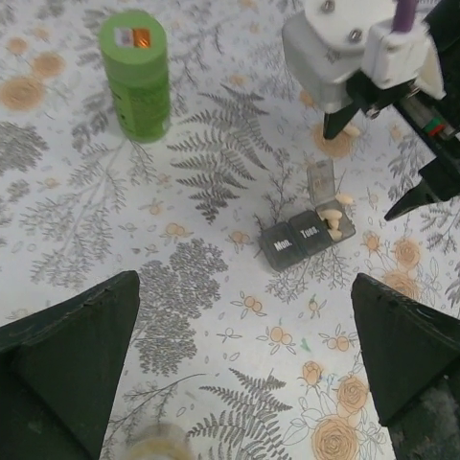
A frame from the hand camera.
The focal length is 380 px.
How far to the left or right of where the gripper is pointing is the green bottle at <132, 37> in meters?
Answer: Taken left-right from the claw, the green bottle is located 0.084 metres left.
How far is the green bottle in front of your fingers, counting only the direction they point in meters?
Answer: The approach depth from the fingertips to the green bottle is about 0.203 metres.
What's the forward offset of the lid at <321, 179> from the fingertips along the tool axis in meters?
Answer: For the fingertips to be even with the lid at <321, 179>, the arm must advance 0.175 metres.
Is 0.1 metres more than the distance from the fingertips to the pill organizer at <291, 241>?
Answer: no
